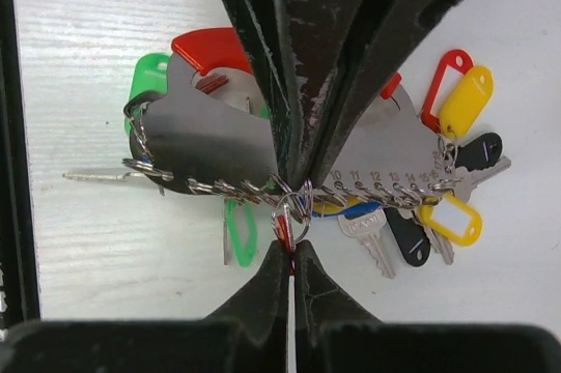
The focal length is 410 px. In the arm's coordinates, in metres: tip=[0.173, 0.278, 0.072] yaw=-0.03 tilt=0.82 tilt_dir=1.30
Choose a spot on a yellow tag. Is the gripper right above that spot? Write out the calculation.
Yellow tag: at (463, 107)
Going straight down, the gripper lands at: (264, 223)
Offset right in the picture ≈ 0.109 m
Offset up in the picture ≈ 0.062 m
Picture right, in the arm's axes = (cos(yaw), sin(yaw)) = (cos(-0.03), sin(-0.03)) = (1.000, -0.030)
Picture up, in the arm's axes = (-sin(yaw), cos(yaw)) = (0.030, 1.000)
Move = offset right × picture right + offset up × picture up = 0.109 × (1.000, -0.030) + 0.062 × (0.030, 1.000) = (0.111, 0.059) m
New position = tip + move = (0.173, 0.278) + (0.111, 0.059) = (0.284, 0.337) m
Length of the move = √(0.111² + 0.059²) = 0.126 m
Lined up (within 0.02 m)? 0.126 ≥ 0.02, so no
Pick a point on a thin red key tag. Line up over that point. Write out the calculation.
Thin red key tag: at (456, 60)
Going straight down, the gripper lands at: (264, 223)
Offset right in the picture ≈ 0.109 m
Offset up in the picture ≈ 0.088 m
Picture right, in the arm's axes = (cos(yaw), sin(yaw)) = (cos(-0.03), sin(-0.03)) = (1.000, -0.030)
Picture up, in the arm's axes = (-sin(yaw), cos(yaw)) = (0.030, 1.000)
Move = offset right × picture right + offset up × picture up = 0.109 × (1.000, -0.030) + 0.088 × (0.030, 1.000) = (0.112, 0.085) m
New position = tip + move = (0.173, 0.278) + (0.112, 0.085) = (0.285, 0.363) m
Length of the move = √(0.112² + 0.085²) = 0.141 m
Lined up before the move (within 0.02 m)? 0.141 ≥ 0.02, so no
